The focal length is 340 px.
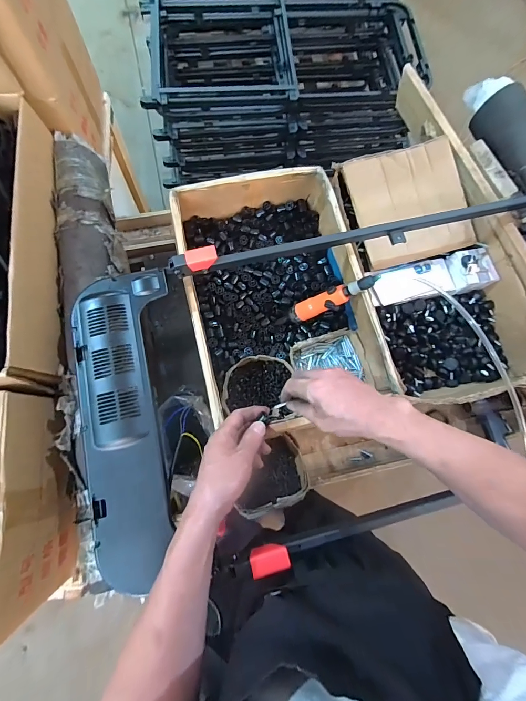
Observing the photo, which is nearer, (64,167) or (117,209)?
(64,167)

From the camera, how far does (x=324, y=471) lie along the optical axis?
0.814 m

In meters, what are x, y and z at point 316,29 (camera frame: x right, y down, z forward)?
(0.239, -1.460, 1.408)

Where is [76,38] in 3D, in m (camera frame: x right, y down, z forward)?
(-0.451, -0.756, 0.730)

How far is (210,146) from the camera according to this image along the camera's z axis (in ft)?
4.378

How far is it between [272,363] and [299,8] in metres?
1.591

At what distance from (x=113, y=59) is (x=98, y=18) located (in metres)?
0.310

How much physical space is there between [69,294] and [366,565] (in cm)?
67.1

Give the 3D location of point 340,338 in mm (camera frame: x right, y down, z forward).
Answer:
(175, -35, 792)

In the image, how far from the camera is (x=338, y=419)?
45.9 centimetres

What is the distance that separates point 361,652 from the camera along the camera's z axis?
0.307m

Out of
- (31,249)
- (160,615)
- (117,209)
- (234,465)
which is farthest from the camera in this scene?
(117,209)

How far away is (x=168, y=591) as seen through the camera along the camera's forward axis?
402 millimetres

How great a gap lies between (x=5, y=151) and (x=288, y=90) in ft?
3.333

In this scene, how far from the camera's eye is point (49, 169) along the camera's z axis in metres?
0.648

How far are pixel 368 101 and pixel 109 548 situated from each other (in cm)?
176.2

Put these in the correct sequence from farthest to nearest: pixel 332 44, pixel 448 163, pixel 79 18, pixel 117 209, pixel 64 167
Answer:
pixel 79 18 → pixel 332 44 → pixel 117 209 → pixel 448 163 → pixel 64 167

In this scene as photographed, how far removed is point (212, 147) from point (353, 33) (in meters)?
0.803

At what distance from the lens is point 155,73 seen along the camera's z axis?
42.92 inches

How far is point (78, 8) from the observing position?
169.4 cm

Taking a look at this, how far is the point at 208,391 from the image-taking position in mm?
614

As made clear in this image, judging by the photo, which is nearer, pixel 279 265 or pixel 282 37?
pixel 279 265

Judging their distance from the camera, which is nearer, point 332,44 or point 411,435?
point 411,435
